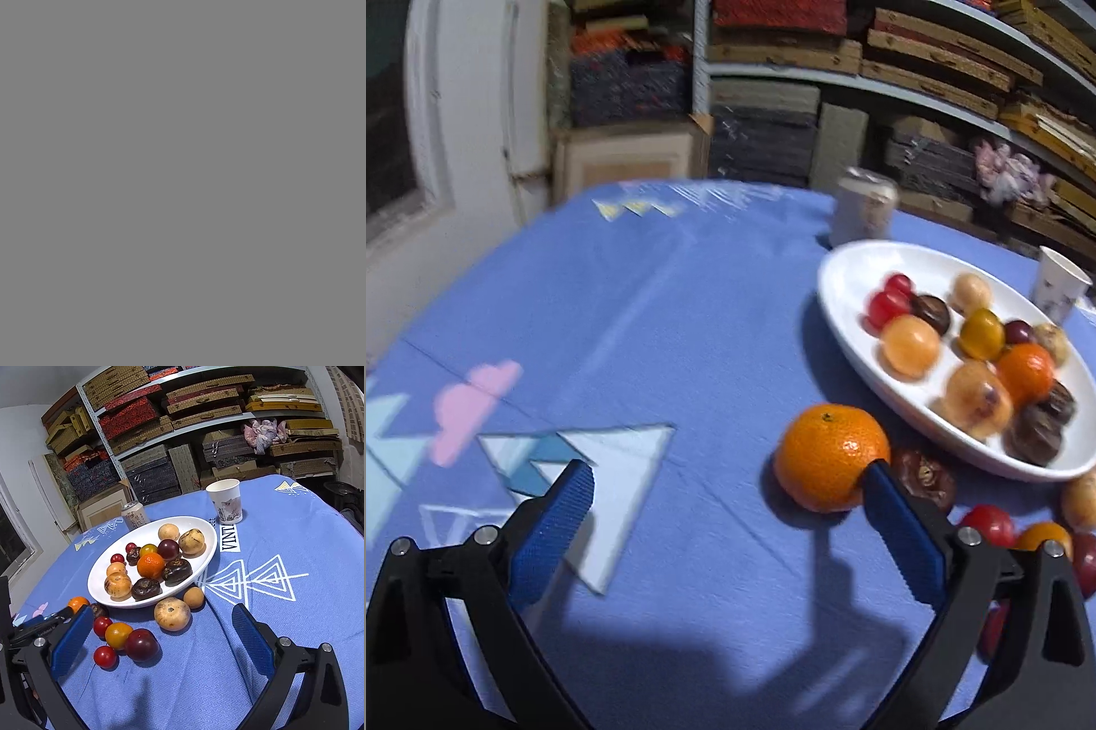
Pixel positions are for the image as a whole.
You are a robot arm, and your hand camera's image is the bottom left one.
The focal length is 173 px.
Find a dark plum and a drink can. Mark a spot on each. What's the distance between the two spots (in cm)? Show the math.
Dark plum: at (141, 644), depth ≈ 16.7 cm
Drink can: at (134, 515), depth ≈ 43.5 cm
Gap across the image ≈ 20.7 cm
Depth gap = 43.5 - 16.7 = 26.8 cm
Straight-line distance = √(gap across the image² + depth gap²) = √(20.7² + 26.8²) = 33.9 cm
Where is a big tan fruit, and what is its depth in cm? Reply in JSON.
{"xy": [172, 614], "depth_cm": 19.4}
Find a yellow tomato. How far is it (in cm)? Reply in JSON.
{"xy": [117, 635], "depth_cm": 19.1}
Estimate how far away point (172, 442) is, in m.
1.158
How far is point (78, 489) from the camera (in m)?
1.545
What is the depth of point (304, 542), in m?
0.212
